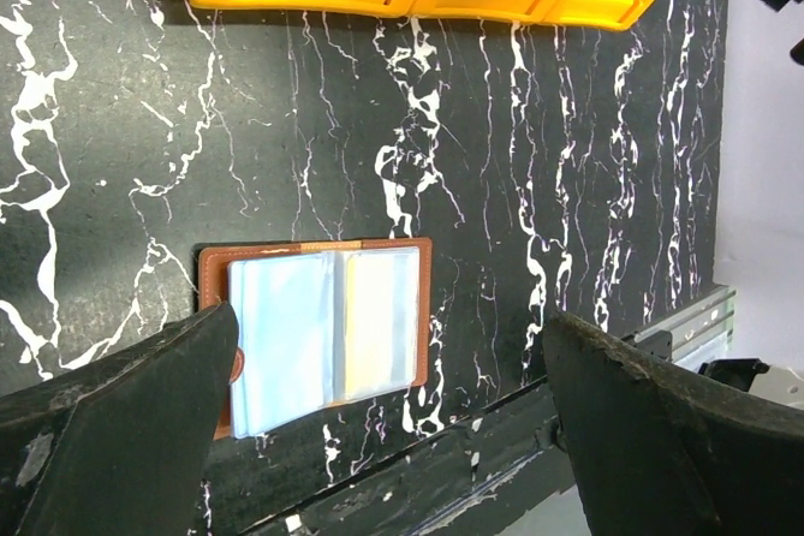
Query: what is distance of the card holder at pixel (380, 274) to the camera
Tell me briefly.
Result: 13.1 inches from the camera.
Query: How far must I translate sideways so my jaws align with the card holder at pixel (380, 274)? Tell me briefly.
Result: About 0.3 inches left, I think.
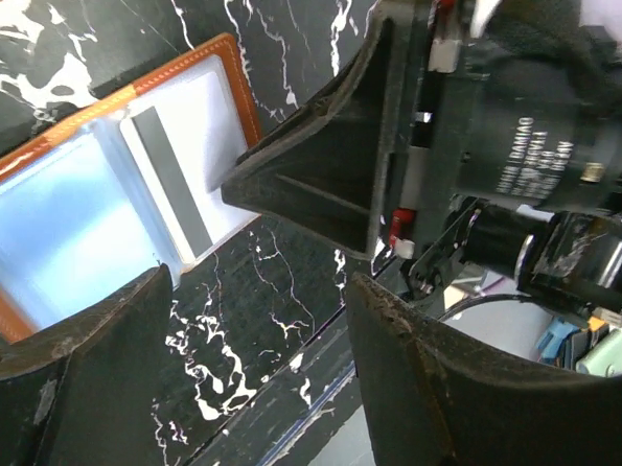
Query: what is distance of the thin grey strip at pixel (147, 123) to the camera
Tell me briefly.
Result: 8.0 inches from the camera.
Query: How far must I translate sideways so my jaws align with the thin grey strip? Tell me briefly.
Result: About 1.9 inches left, I think.
